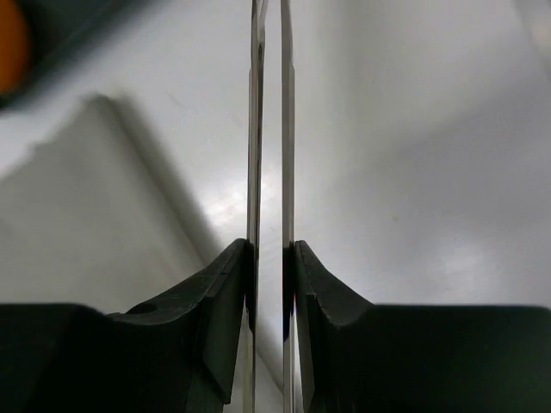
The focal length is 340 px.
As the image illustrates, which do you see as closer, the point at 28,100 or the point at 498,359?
the point at 498,359

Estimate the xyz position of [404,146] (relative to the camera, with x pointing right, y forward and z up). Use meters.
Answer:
(0.088, 0.244, 0.042)

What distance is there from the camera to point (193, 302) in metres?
0.080

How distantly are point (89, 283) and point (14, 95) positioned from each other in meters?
0.175

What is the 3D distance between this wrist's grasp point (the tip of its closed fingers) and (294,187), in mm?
121

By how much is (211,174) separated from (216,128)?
0.037 metres

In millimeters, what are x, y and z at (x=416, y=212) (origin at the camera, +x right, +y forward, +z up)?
(98, 249, -6)

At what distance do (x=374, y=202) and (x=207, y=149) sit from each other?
139 mm

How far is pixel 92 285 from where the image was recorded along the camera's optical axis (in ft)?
0.995

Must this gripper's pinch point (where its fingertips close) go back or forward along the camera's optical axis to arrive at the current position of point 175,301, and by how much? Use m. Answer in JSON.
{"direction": "back", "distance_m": 0.068}

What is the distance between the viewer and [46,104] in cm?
29.7

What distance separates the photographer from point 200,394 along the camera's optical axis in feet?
0.242

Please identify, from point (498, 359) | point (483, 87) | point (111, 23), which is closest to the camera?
point (498, 359)

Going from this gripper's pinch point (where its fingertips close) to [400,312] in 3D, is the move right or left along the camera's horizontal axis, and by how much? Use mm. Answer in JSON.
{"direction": "right", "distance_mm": 18}

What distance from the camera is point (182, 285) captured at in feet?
0.309

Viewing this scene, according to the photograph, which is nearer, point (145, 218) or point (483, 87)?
point (483, 87)

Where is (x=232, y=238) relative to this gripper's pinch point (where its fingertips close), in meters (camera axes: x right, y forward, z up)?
(-0.037, 0.132, -0.010)

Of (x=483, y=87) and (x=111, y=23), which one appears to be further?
(x=111, y=23)

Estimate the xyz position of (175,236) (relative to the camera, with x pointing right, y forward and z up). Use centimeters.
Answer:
(-8.5, 26.7, -2.5)

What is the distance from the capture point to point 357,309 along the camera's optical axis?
0.240ft

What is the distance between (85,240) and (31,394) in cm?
30.3

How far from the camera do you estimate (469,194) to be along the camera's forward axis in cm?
24.0

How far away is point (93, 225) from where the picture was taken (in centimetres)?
28.7

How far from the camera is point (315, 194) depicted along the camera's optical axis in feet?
0.860

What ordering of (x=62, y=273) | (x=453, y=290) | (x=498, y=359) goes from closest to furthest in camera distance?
(x=498, y=359), (x=453, y=290), (x=62, y=273)

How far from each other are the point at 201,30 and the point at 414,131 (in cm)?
17.9
